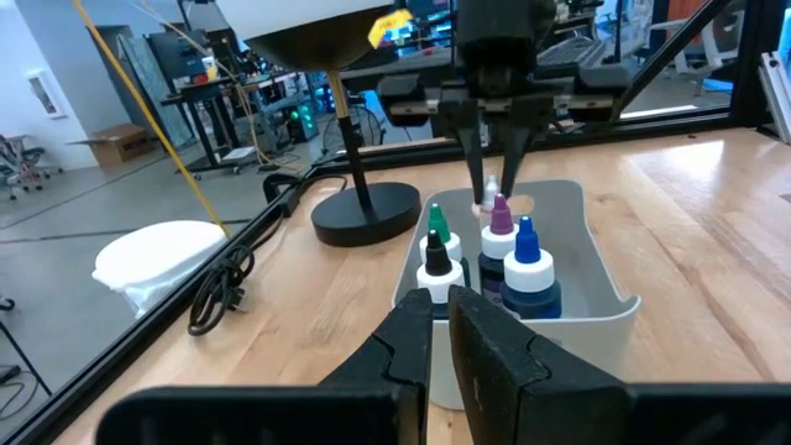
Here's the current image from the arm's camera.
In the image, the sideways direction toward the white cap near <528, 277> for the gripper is right.
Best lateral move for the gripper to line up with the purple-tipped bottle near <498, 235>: right.
